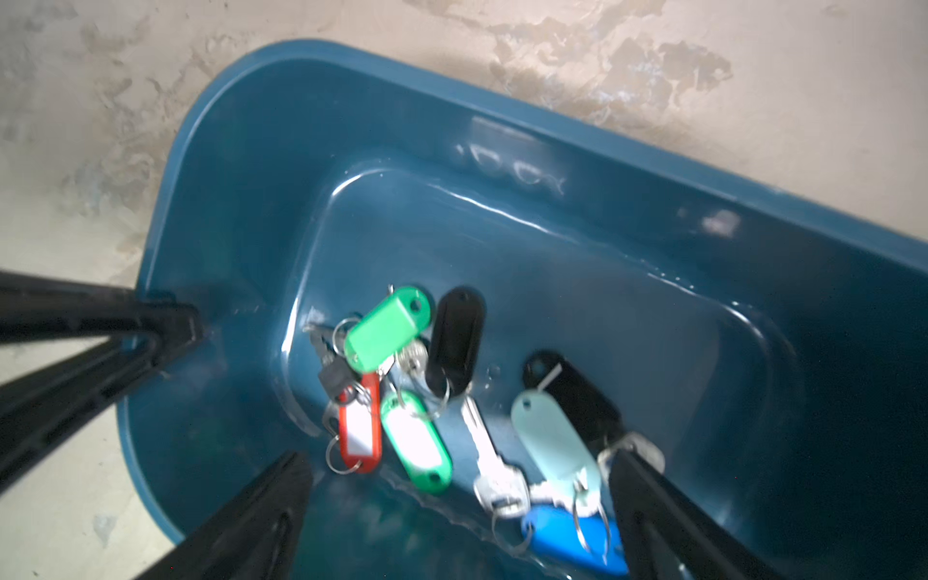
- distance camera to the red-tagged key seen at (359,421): 172 millimetres
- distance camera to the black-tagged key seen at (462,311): 167 millimetres
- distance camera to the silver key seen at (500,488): 160 millimetres
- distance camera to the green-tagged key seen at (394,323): 167 millimetres
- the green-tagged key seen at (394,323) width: 24 millimetres
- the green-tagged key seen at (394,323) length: 52 millimetres
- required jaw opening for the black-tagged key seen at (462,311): 24 millimetres
